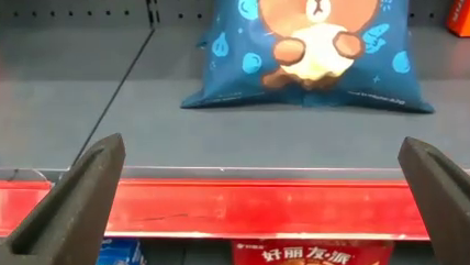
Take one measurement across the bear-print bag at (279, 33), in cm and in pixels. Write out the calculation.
Physical span ≈ 16.1 cm
Edges: (207, 32), (408, 36)
Span in the image = √((408 − 207)² + (36 − 32)²) = 201 px
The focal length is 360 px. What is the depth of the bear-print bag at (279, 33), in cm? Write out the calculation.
Distance from the camera = focal length × physical span / span in the image = 360 × 16.1 / 201 = 28.8 cm
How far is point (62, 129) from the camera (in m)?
0.29
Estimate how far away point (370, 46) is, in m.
0.28
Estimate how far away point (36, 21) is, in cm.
48.1
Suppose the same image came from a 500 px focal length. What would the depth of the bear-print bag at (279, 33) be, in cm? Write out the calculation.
Distance from the camera = focal length × physical span / span in the image = 500 × 16.1 / 201 = 40.0 cm
